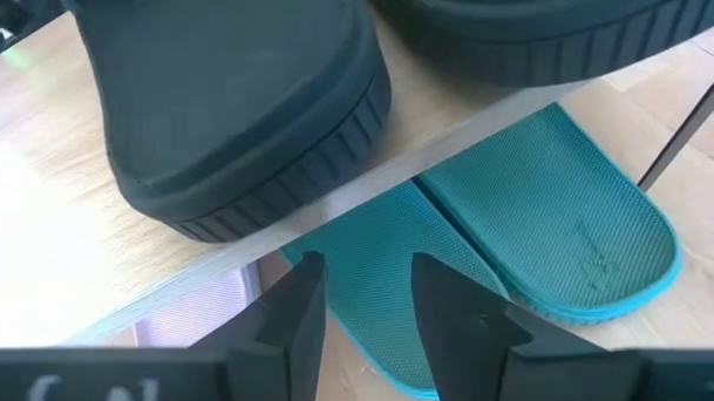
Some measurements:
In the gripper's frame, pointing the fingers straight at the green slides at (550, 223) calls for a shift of 10.1cm to the right and 2.1cm down.
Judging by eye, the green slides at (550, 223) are 20.1cm from the camera.
